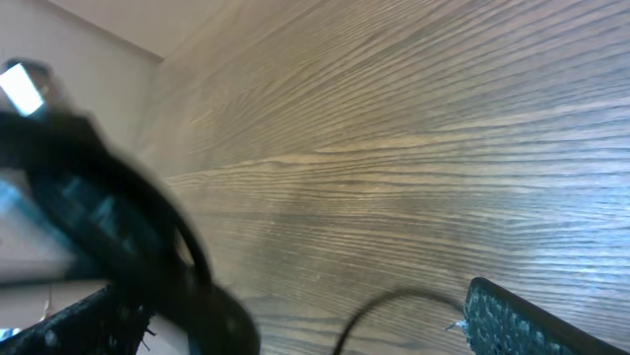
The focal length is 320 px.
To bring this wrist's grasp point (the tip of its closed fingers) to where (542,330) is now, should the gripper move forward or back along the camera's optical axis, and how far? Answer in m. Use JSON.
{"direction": "back", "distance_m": 0.029}

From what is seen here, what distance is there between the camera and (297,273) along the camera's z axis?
33.1 cm

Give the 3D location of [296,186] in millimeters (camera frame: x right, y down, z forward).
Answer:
(-18, 13, 366)

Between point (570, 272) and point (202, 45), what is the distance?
76.5 cm

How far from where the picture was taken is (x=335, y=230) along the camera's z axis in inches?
12.15

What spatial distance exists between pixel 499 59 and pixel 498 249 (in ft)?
0.454

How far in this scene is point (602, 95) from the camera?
0.187 metres

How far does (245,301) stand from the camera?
0.383 metres

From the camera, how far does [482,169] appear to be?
22.5 centimetres

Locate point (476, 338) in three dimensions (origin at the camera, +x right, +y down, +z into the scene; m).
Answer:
(0.047, 0.046, 0.090)

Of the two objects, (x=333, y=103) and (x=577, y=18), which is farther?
(x=333, y=103)

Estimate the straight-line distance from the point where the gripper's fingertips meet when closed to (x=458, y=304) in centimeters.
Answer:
16.5

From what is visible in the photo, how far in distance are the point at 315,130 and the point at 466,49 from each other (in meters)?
0.171

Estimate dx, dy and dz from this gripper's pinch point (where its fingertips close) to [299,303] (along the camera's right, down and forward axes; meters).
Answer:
(-0.012, 0.092, 0.224)

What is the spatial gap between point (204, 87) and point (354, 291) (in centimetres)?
53.6

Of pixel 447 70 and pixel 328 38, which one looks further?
pixel 328 38

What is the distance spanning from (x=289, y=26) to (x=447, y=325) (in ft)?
1.396

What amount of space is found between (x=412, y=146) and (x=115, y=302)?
0.241 metres

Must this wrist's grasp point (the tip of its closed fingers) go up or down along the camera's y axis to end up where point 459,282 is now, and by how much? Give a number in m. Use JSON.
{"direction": "down", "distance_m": 0.038}

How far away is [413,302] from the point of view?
0.237 metres

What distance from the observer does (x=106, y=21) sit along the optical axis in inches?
32.64

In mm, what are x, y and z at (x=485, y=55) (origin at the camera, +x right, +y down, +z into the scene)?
(133, -92, 243)

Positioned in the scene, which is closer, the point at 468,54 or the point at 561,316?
the point at 561,316

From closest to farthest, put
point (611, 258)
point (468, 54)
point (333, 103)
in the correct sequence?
point (611, 258), point (468, 54), point (333, 103)

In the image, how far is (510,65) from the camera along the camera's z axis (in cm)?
22.8

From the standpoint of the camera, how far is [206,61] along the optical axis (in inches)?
27.03

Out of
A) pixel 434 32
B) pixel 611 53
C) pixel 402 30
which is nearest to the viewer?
pixel 611 53
